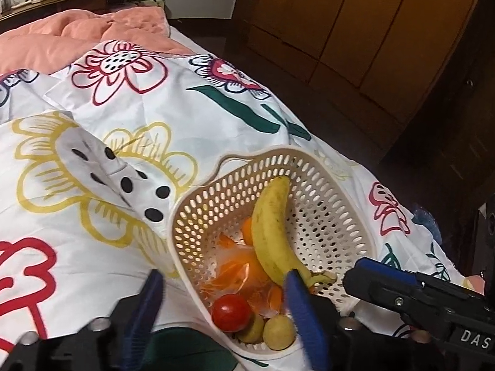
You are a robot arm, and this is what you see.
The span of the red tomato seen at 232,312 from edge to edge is 3 centimetres.
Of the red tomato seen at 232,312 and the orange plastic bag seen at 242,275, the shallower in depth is the red tomato.
